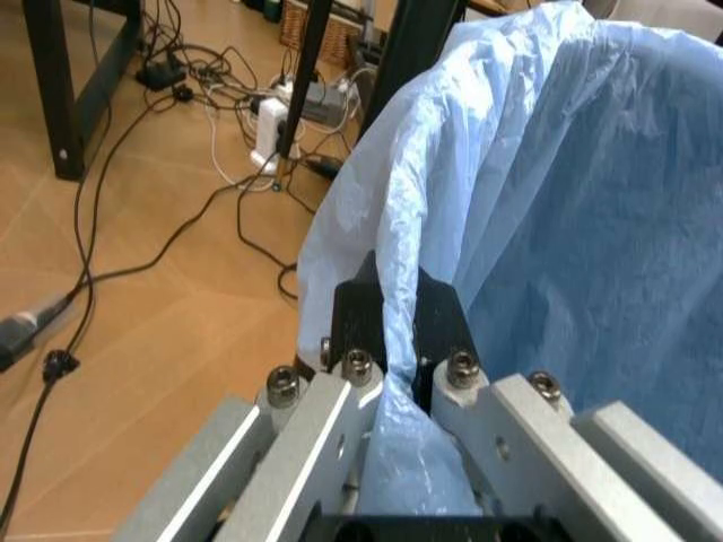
<question>How far is point <40, 456> from me, looking through this camera?</question>
<answer>The camera is 593 mm from point <40, 456>.</answer>
<question>What distance separates point <264, 350> from the bag at <542, 226>?</question>
<answer>Approximately 735 mm.</answer>
<question>From where this photo was taken, how far away is the bag at <542, 226>?</question>
<answer>Maybe 189 mm.</answer>
<question>Compare the depth of point <264, 350> and point <604, 130>; which is closer to the camera?</question>
<answer>Point <604, 130> is nearer the lens.</answer>
